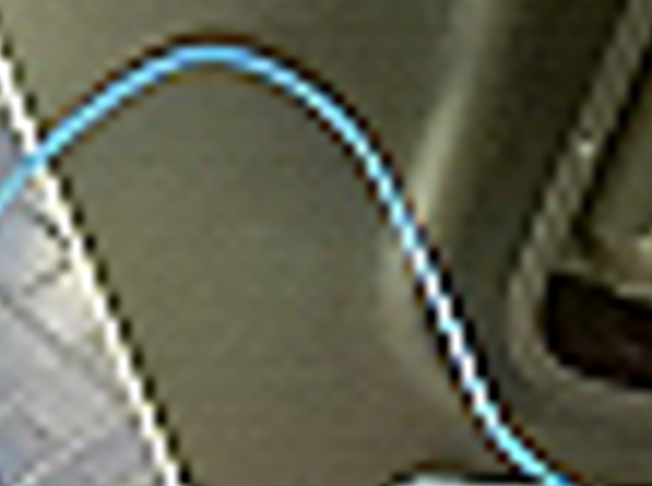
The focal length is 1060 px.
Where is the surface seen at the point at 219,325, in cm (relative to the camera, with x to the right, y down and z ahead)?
(-3.0, 2.4, 32.5)

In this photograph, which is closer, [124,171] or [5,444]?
[124,171]

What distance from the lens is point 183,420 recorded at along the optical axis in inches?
13.24

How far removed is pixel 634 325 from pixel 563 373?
0.05m

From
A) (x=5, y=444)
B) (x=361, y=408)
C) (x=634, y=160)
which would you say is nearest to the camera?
(x=634, y=160)

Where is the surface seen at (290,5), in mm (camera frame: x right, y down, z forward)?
(-9, -65, 292)

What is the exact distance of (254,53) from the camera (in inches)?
11.62

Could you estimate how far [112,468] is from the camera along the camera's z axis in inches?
29.14

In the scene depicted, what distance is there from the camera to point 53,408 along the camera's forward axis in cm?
71.3

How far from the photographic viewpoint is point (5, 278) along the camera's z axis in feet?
2.19

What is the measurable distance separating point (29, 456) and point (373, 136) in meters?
0.49

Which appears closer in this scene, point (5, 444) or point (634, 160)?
point (634, 160)

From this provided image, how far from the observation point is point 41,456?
28.64 inches

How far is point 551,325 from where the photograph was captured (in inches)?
13.31

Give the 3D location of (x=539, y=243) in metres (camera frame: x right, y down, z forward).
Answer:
(0.061, 0.000, 0.301)

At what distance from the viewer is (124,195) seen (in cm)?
30.4

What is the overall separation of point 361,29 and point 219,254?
0.252ft

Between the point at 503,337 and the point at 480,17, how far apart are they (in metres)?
0.10

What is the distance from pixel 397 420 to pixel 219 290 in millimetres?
76

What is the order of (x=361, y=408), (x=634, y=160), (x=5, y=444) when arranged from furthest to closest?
(x=5, y=444)
(x=361, y=408)
(x=634, y=160)

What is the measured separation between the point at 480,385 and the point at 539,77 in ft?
0.32

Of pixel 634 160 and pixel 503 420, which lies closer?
pixel 634 160

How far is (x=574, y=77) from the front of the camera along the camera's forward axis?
288mm
